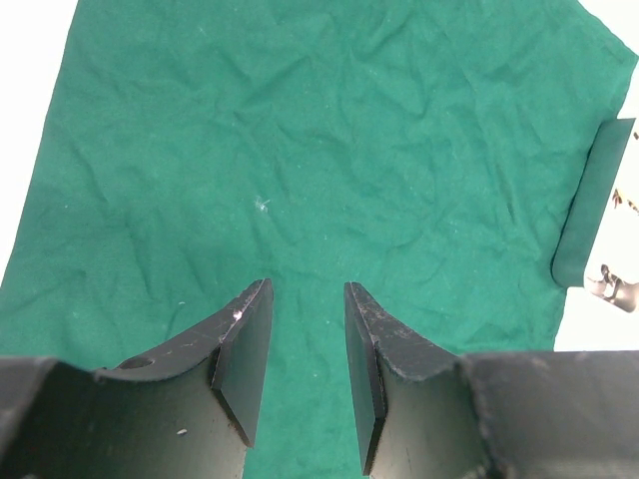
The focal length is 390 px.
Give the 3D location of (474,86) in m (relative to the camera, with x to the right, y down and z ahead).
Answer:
(0.157, -0.164, 0.400)

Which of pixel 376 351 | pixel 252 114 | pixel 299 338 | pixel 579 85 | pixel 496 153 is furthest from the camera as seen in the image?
pixel 579 85

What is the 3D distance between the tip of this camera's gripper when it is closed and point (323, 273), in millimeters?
206

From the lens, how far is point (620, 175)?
45.4 centimetres

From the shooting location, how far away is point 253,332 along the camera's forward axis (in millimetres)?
116

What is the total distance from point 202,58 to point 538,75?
367 mm

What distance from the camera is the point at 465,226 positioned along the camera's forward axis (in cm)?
41.9

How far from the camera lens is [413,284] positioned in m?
0.399

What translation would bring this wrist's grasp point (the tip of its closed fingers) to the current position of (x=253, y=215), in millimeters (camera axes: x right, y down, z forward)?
(-51, -41, 171)

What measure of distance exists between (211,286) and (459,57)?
1.066ft

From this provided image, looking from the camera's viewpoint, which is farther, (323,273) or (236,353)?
(323,273)

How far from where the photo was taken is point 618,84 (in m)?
0.494

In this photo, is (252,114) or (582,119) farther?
(582,119)

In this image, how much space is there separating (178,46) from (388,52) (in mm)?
183

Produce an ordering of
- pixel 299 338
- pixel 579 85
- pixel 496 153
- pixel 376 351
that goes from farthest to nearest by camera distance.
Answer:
pixel 579 85
pixel 496 153
pixel 299 338
pixel 376 351

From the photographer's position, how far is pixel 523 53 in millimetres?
422

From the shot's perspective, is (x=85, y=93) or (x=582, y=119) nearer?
(x=85, y=93)

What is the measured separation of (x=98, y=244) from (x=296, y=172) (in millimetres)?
160

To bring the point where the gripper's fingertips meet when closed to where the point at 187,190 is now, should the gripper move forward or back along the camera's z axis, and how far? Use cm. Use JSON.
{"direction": "forward", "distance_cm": 14.7}

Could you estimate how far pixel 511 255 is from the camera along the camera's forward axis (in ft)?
1.490

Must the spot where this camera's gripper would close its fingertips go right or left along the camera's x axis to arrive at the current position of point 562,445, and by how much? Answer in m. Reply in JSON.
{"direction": "right", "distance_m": 0.024}

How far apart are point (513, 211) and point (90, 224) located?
42.1 cm

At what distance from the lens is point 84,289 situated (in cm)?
27.6

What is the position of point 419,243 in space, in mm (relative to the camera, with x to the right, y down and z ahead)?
(99, -1, 396)

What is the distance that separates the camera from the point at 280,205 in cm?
32.9

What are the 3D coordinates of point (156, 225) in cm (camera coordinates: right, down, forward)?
(-12.4, -1.5, 29.1)

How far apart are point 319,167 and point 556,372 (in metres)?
0.318
